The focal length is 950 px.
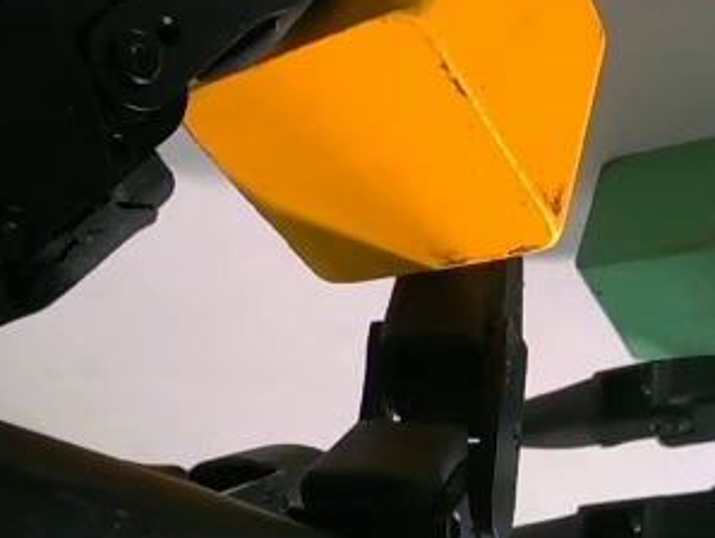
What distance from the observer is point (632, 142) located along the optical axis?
303 millimetres

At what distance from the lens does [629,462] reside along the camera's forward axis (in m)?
0.433

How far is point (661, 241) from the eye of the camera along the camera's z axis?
0.277 metres

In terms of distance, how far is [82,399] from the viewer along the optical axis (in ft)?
1.838

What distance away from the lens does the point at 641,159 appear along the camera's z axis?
0.303 m

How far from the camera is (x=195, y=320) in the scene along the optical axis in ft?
1.474

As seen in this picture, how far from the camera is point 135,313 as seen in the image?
460 mm

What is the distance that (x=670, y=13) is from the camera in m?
0.265

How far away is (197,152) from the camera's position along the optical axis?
36.1cm
